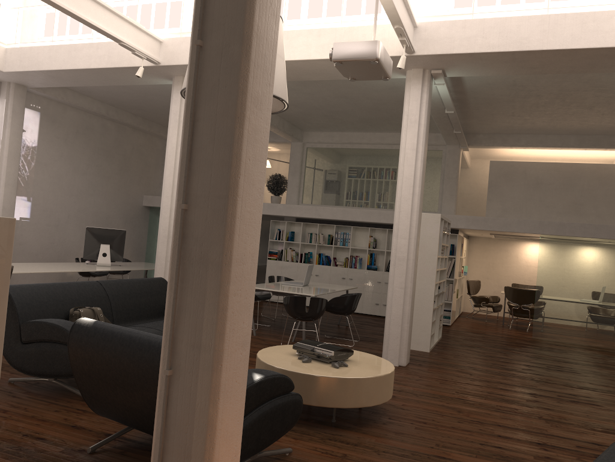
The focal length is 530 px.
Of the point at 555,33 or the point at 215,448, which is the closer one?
the point at 215,448

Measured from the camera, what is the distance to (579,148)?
13940 millimetres

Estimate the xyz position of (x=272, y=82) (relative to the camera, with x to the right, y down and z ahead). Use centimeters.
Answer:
(-21, -93, 332)

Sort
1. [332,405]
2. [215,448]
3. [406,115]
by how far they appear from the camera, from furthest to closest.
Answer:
[406,115] → [332,405] → [215,448]

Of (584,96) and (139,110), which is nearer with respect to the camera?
(584,96)

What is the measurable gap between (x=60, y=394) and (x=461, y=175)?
51.3ft

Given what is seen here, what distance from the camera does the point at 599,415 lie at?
275 inches

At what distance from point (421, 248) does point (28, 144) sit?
9.92 metres

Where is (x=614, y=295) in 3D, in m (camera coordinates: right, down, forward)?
(7.49, 1.56, 12.98)

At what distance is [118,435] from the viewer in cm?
468

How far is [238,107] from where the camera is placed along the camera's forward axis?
9.84ft

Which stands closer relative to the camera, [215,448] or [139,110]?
[215,448]

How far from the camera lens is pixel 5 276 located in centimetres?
263

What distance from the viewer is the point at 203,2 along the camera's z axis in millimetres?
3084

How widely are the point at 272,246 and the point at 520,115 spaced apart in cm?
799

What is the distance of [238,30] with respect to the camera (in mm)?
3015

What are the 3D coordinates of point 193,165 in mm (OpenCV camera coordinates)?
(-660, -376, 3073)

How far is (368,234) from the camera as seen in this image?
15.6 m

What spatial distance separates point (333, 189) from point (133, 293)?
30.7ft

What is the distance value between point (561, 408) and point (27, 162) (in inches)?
501

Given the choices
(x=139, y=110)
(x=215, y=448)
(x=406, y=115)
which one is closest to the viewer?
(x=215, y=448)

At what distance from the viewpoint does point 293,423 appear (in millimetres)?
4682

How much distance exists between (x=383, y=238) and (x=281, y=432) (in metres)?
11.3
